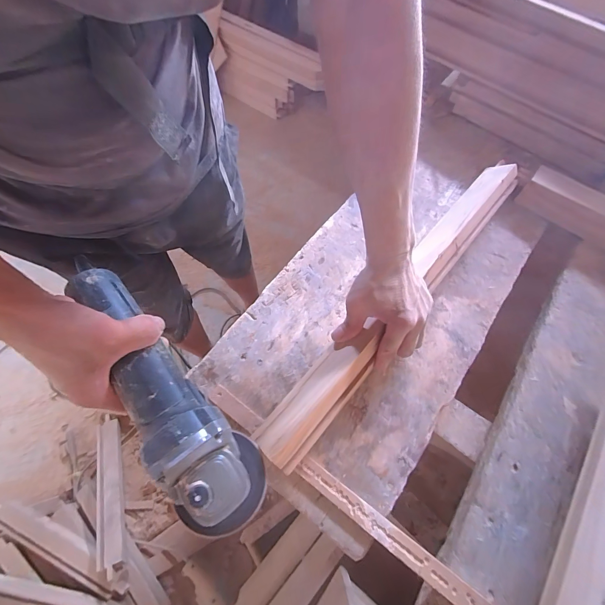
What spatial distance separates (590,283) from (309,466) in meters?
0.533

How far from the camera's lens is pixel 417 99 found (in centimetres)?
28.0

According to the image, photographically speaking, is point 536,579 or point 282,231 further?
point 282,231

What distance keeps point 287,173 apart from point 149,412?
1501mm

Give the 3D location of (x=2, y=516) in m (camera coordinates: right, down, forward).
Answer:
(-0.804, 0.574, 0.829)

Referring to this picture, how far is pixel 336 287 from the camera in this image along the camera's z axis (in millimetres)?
480

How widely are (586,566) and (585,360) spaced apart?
25.7 centimetres

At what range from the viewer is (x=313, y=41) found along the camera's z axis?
184.7 centimetres

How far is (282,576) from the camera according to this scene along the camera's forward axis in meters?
0.587

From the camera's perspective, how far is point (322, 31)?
0.279 metres

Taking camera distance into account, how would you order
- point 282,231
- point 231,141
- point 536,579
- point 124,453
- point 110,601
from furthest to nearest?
point 282,231 → point 124,453 → point 110,601 → point 231,141 → point 536,579

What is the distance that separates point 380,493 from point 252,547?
613 millimetres

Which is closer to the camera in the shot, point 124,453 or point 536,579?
point 536,579

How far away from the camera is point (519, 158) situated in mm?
629

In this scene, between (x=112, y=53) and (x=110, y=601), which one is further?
(x=110, y=601)

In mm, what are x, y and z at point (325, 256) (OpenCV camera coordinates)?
(38, -75, 506)

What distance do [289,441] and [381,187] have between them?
0.284 meters

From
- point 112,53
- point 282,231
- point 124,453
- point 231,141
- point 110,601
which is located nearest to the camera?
point 112,53

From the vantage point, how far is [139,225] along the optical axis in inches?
17.92

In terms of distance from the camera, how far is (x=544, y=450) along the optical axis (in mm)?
384

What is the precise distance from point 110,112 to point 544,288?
0.713m

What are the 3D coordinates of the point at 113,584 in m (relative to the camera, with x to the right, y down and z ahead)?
(-0.454, 0.677, 0.741)

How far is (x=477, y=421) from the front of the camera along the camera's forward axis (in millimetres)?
437
